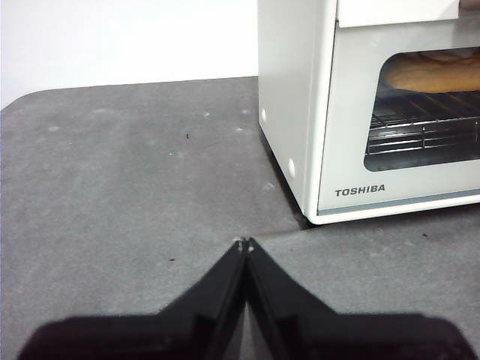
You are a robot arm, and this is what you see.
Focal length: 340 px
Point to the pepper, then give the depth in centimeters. I can't tell, because I don't see any pepper.
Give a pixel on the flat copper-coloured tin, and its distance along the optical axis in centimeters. I can't tell, because I don't see any flat copper-coloured tin.
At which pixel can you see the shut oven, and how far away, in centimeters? (300, 113), 25.2 cm
